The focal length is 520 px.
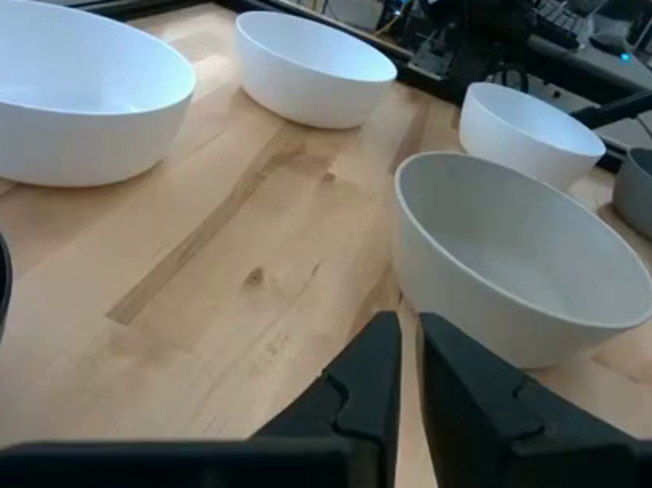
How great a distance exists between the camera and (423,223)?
0.37 meters

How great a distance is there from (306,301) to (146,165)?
14.1cm

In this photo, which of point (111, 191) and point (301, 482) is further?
point (111, 191)

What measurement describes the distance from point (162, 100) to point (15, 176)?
116 millimetres

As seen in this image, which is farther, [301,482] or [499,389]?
[499,389]

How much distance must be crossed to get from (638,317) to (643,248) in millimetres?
333

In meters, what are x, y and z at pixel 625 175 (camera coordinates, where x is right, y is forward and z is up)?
(0.349, 0.580, 0.080)

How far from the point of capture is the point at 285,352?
10.12 inches

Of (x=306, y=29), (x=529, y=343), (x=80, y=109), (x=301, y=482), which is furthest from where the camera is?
(x=306, y=29)

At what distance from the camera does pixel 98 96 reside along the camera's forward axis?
39.1 cm

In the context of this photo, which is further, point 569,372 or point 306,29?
point 306,29

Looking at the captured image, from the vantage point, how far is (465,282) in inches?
10.25

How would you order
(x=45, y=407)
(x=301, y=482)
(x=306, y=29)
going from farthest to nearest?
(x=306, y=29) > (x=45, y=407) > (x=301, y=482)

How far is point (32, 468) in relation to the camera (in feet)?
0.12

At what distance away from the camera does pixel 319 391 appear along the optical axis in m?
0.07

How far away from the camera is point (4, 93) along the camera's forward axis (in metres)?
0.35

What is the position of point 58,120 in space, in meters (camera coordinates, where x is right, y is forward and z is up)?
(-0.133, 0.268, 0.062)

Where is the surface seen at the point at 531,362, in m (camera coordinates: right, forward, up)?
(0.116, 0.284, -0.067)

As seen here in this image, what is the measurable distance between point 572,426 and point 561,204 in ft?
1.14

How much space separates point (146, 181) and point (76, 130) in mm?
62

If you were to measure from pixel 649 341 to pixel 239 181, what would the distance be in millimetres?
334

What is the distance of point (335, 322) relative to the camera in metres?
0.28

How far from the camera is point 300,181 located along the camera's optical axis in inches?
14.97
